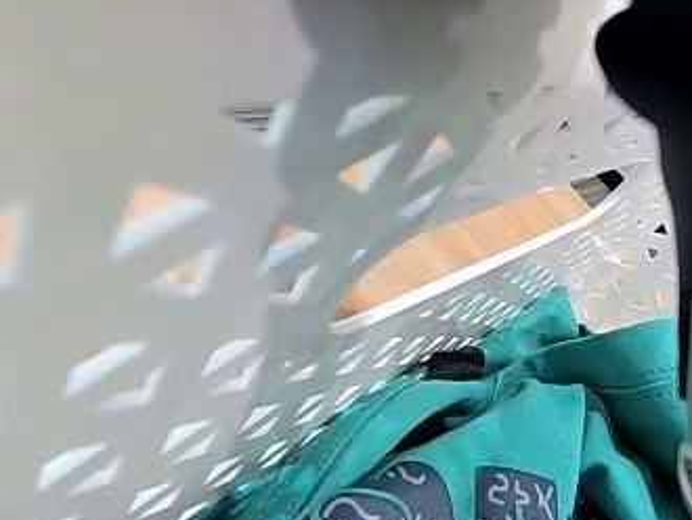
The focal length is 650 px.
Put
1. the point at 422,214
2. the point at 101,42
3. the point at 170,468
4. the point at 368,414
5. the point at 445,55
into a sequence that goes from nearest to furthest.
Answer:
the point at 101,42 < the point at 445,55 < the point at 422,214 < the point at 170,468 < the point at 368,414

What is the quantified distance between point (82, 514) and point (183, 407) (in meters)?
0.023

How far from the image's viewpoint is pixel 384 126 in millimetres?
71

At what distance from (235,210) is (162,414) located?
0.121 ft

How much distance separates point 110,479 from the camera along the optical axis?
0.100 m

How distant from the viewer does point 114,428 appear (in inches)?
3.50

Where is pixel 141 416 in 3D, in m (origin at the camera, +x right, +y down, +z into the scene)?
(-0.025, 0.019, 0.091)

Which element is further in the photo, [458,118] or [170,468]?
[170,468]

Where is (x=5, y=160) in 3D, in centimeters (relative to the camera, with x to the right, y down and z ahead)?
(-2.3, -0.7, 5.1)

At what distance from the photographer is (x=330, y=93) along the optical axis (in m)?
0.063

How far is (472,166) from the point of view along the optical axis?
0.090 metres

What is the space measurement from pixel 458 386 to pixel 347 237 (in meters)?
0.099

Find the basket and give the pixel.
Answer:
[51,372]

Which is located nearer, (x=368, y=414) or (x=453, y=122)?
(x=453, y=122)

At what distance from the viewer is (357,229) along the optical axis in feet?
0.289

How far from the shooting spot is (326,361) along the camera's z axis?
0.127 m

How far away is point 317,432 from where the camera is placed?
161 mm

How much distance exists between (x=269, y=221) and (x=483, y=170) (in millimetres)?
34
